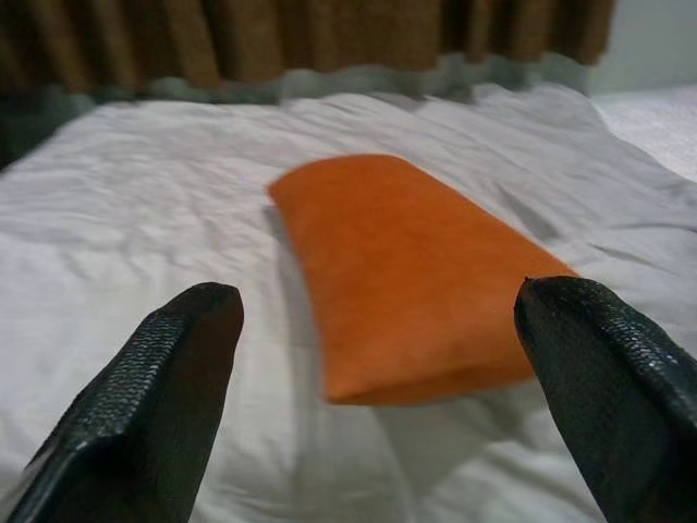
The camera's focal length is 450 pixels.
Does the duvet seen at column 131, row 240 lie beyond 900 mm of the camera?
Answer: no
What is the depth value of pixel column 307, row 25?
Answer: Looks like 102.9 cm.
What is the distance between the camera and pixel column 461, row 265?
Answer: The camera is 35.9 cm from pixel column 461, row 265.
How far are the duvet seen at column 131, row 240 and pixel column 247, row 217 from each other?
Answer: 17.5 cm
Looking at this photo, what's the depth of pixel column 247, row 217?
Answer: 70.1 cm from the camera.
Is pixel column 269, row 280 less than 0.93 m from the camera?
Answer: yes
